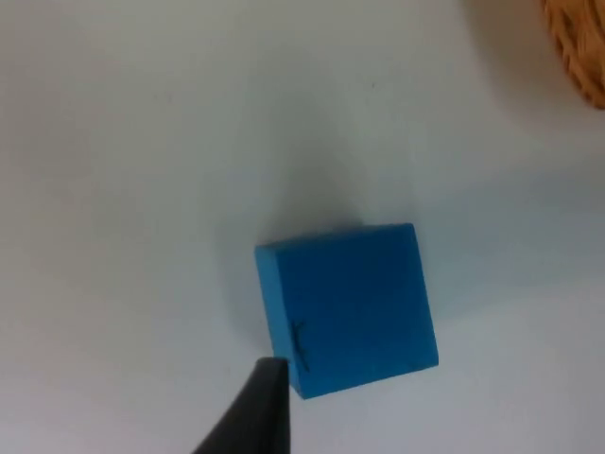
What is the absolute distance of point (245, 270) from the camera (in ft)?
0.76

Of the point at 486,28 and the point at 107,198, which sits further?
the point at 486,28

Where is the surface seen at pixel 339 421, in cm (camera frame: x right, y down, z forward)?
(1.4, 7.5, 23.8)

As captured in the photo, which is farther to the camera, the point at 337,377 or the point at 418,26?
the point at 418,26

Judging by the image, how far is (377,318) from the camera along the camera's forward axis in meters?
0.19

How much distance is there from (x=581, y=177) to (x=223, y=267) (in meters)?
0.17

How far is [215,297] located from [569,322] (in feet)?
0.52

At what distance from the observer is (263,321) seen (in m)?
0.23

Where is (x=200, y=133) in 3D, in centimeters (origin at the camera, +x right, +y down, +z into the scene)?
(-4.2, -4.1, 22.9)

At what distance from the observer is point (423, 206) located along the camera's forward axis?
0.814 ft

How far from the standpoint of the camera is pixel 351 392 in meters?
0.24

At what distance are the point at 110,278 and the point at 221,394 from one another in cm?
6.2

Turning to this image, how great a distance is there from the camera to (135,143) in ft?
0.73

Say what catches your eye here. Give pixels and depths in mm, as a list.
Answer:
- blue cube (344, 307): 188 mm

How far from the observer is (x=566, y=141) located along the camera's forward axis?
263 mm

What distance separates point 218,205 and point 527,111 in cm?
14.3

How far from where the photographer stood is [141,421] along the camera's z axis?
222 mm

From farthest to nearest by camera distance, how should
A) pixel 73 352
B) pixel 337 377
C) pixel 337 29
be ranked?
pixel 337 29, pixel 73 352, pixel 337 377
